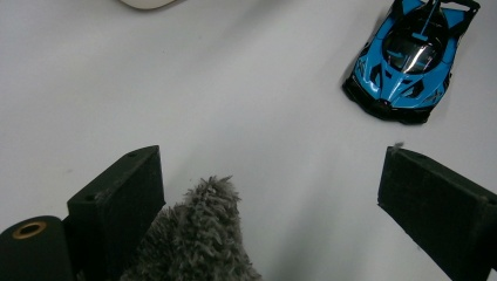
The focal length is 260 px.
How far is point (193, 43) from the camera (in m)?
0.244
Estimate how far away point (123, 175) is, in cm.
7.3
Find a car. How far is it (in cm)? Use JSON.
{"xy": [395, 84], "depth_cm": 18.7}
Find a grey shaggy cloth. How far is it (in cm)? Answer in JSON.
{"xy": [190, 248], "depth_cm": 8.7}
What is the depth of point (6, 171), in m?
0.171
